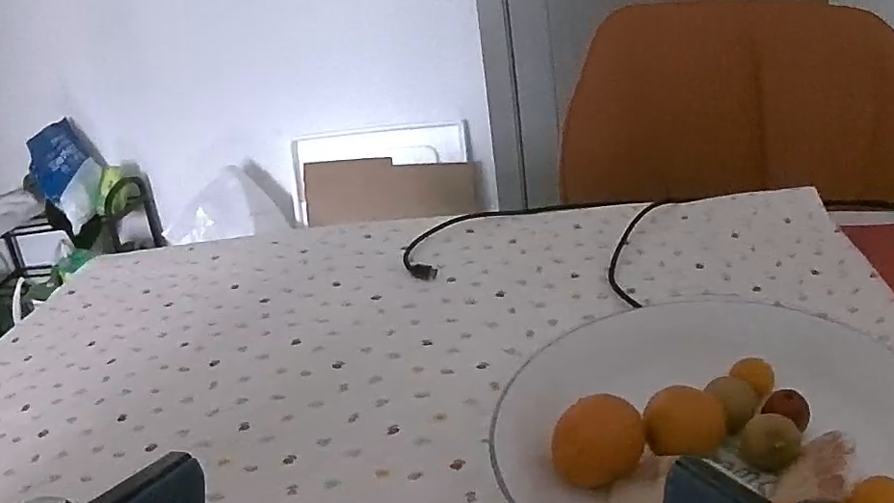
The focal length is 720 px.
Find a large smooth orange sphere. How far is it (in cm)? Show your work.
Location: (596, 440)
Endpoints: (597, 393), (597, 489)
Apparent size = 489 − 393 = 96 px
Actual size ≈ 4.1 cm
Distance = focal length × actual size ÷ apparent size = 720 × 4.1 ÷ 96 = 30.7 cm
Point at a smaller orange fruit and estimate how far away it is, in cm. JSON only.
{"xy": [683, 419], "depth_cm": 29.4}
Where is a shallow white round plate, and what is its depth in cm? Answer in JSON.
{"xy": [881, 349], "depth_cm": 30.5}
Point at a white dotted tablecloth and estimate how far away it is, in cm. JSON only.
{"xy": [312, 383], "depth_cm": 42.4}
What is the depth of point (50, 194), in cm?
176.9
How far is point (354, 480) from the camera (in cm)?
34.1
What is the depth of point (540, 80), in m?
1.695
